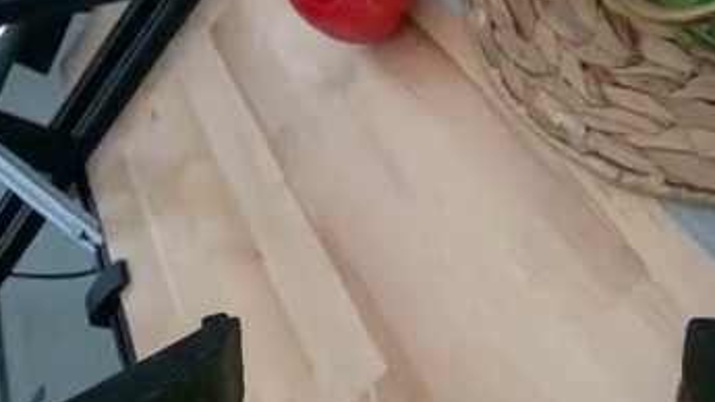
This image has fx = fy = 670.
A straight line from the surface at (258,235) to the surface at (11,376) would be 254.4 cm long.
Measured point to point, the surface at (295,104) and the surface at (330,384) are 20.4 cm apart.
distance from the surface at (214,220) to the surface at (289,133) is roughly 9.2 cm
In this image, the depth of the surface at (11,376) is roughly 260.8 cm.
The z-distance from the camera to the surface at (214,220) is 51.9 cm.
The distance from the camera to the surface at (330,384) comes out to 39.1 cm.
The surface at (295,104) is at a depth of 49.1 cm.
